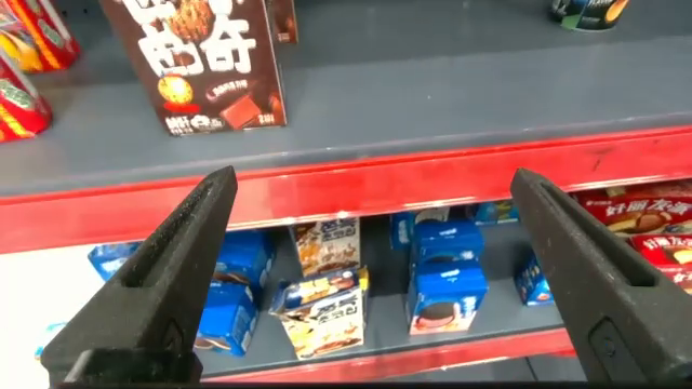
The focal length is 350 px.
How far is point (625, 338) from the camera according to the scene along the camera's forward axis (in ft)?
0.235

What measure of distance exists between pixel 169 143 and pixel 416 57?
0.737 ft

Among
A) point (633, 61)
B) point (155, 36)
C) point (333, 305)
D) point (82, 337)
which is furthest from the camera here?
point (333, 305)

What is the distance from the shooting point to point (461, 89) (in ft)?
0.948

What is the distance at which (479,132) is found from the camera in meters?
0.251

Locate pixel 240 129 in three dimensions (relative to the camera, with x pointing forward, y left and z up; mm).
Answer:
(254, 75, 50)

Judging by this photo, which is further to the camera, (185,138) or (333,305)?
(333,305)

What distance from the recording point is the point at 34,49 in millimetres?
303

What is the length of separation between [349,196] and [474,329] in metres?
0.431

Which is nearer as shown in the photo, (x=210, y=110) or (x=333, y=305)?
(x=210, y=110)

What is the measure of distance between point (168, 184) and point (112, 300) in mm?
172

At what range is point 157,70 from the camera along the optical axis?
0.718 ft

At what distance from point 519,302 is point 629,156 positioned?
40.0 centimetres

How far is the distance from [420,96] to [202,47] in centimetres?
16.2

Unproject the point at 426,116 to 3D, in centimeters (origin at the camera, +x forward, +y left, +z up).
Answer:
(26.6, -6.1, 6.2)

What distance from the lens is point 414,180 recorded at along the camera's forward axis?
0.788 feet

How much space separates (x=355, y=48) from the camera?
0.341 meters

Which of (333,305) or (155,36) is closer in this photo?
(155,36)

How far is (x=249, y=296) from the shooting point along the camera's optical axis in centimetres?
50.6

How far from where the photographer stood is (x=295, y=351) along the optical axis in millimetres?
480

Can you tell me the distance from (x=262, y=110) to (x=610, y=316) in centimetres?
22.4

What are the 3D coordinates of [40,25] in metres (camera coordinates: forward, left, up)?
(0.301, 0.262, 0.149)

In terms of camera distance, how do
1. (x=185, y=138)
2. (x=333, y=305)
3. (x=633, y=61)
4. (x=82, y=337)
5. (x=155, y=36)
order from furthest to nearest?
(x=333, y=305), (x=633, y=61), (x=185, y=138), (x=155, y=36), (x=82, y=337)
